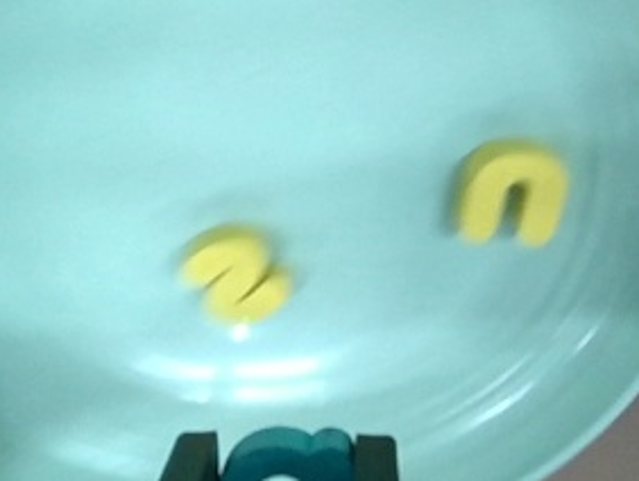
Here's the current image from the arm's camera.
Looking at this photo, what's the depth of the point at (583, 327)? 0.221 m
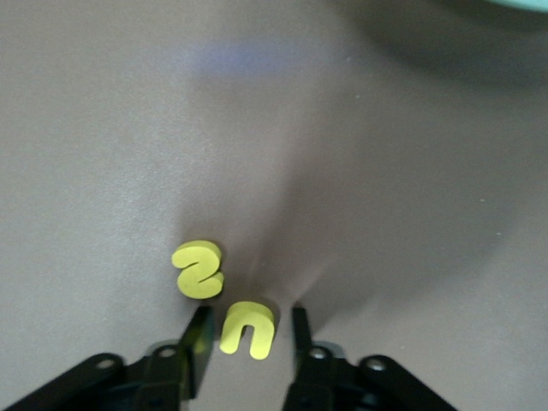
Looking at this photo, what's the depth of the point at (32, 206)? 0.145 m
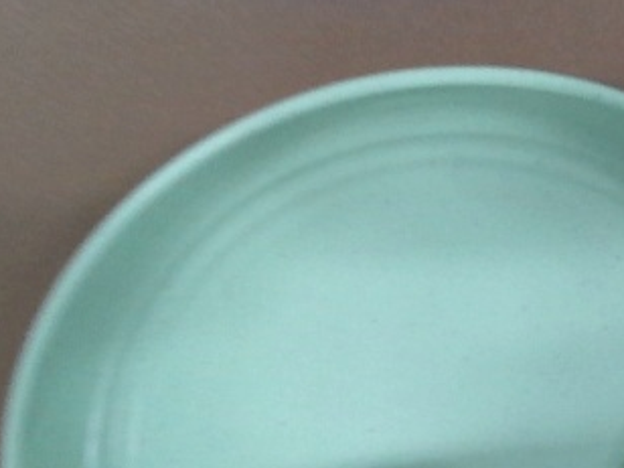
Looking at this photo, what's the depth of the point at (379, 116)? 0.161 m
